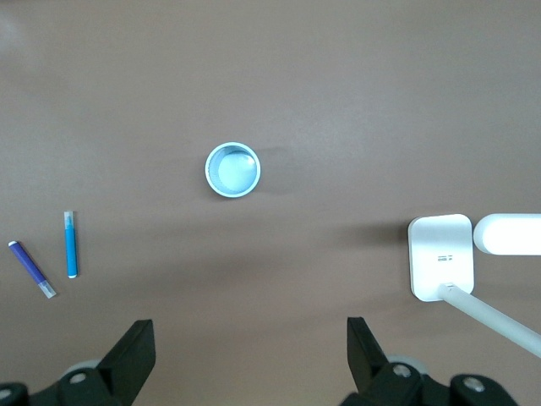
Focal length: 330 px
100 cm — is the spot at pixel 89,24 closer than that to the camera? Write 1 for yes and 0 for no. 1
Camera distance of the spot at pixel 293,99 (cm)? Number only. 61.9
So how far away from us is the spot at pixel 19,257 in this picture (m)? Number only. 0.630
